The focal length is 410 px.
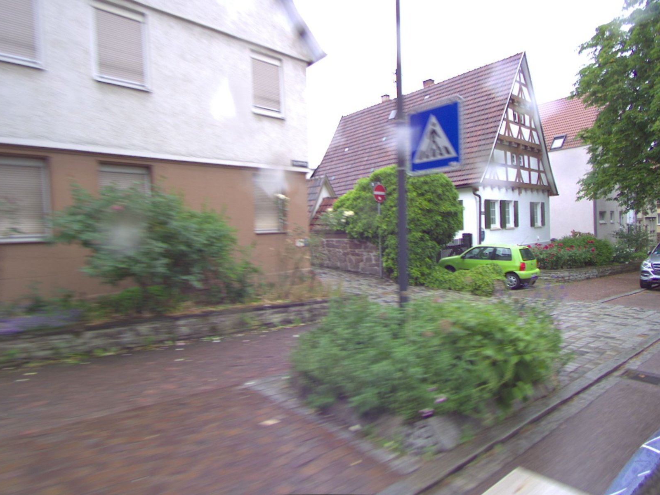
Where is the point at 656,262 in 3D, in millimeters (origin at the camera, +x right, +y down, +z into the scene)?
(11123, 503, 14064)

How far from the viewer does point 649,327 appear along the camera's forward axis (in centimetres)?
745

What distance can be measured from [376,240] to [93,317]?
32.7 ft

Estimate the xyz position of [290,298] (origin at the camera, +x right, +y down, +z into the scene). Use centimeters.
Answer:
(-75, 94, 775)

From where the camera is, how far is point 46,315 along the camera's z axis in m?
5.42

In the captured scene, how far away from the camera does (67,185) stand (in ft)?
21.9

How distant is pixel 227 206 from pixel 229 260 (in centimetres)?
185

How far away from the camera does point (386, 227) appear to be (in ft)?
44.8

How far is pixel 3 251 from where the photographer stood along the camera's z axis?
608 cm

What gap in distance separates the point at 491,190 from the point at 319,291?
1352 centimetres

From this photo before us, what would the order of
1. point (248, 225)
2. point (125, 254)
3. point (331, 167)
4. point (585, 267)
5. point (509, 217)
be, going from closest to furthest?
point (125, 254) < point (248, 225) < point (585, 267) < point (509, 217) < point (331, 167)

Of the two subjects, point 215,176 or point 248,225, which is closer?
point 215,176

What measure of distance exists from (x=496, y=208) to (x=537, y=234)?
460 cm

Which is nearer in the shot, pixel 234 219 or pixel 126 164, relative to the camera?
pixel 126 164

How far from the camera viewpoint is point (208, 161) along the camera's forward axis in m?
8.36

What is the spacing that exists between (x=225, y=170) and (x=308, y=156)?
7.77 ft

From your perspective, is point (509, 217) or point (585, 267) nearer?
point (585, 267)

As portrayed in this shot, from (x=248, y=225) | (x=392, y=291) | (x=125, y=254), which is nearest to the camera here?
(x=125, y=254)

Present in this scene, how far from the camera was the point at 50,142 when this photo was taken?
6442 millimetres

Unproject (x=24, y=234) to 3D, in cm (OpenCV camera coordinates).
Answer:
(-483, -20, 643)

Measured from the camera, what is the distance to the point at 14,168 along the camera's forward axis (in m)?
6.33

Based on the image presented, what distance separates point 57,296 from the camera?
6230 mm

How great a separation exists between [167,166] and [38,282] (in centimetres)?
286
